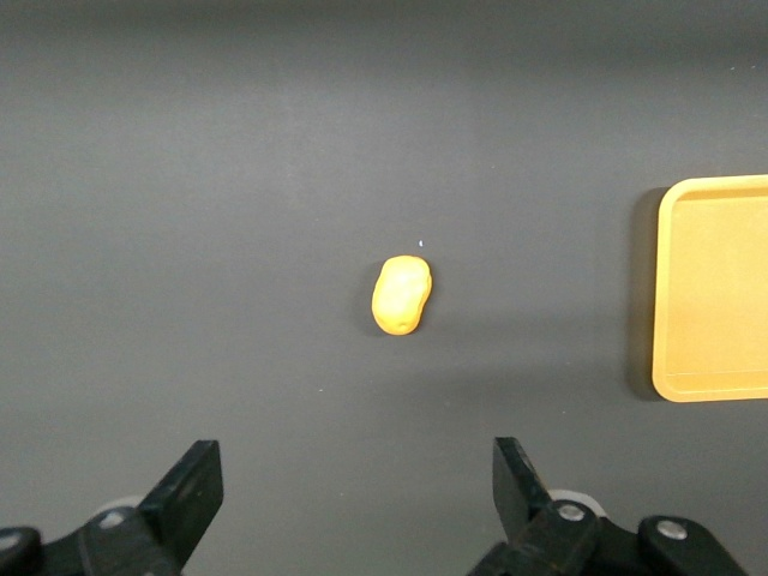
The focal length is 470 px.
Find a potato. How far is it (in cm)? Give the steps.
Position in the image: (403, 285)
Edges: (386, 332), (415, 256)
Size in the image = √((415 − 386)² + (332 − 256)²) = 81 px
Real size ≈ 9.1 cm
Depth = focal length × real size / size in the image = 470 × 9.1 / 81 = 52.8 cm
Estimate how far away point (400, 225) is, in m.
0.546
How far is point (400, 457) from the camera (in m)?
0.592
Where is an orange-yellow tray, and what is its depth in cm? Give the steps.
Position in the image: (711, 333)
Edges: (710, 178), (710, 400)
Size in the image = 400 − 178 = 222 px
Real size ≈ 26.1 cm
Depth = focal length × real size / size in the image = 470 × 26.1 / 222 = 55.3 cm
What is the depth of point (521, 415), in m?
0.584
